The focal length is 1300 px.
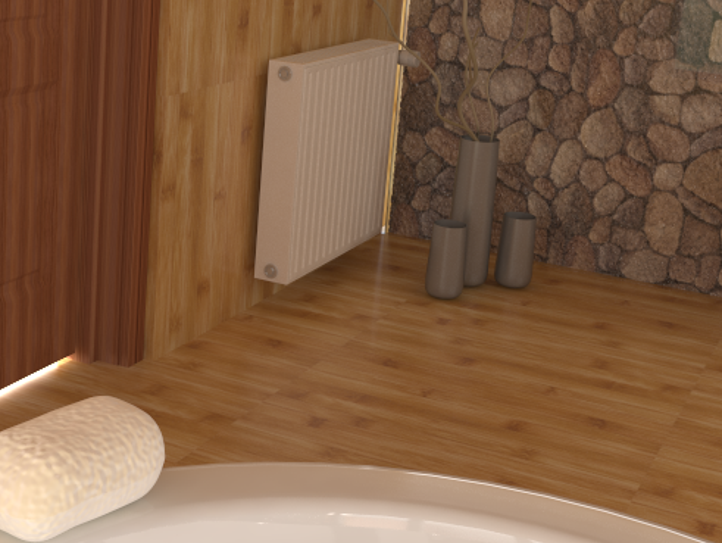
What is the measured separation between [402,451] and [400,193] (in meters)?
1.73

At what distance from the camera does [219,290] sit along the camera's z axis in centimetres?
344

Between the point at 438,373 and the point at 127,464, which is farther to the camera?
the point at 438,373

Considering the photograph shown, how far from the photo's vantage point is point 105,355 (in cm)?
314

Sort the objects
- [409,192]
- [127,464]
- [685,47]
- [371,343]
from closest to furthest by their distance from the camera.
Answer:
[127,464], [371,343], [685,47], [409,192]

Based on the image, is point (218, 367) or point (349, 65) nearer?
point (218, 367)

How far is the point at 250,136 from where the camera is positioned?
343 cm

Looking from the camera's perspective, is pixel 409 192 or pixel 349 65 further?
pixel 409 192

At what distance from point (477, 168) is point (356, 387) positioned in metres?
0.99

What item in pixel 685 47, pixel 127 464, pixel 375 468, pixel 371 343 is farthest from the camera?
pixel 685 47

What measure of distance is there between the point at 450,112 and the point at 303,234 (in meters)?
0.95

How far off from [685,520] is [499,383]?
0.70 metres

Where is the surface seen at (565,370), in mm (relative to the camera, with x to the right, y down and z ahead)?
(514, 247, 3397)

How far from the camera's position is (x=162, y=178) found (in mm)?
3045

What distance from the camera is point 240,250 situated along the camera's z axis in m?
3.51

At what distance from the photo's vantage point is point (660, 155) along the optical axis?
4.07 meters

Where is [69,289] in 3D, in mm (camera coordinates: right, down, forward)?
(-689, 43, 3048)

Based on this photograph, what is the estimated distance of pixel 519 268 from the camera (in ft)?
13.1

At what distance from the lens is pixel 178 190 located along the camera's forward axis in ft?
10.3

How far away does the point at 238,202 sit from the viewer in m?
3.44

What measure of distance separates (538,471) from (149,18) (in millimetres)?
1304

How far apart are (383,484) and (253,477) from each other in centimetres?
11

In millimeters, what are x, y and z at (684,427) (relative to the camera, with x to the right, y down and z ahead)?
(738, 355, 3115)
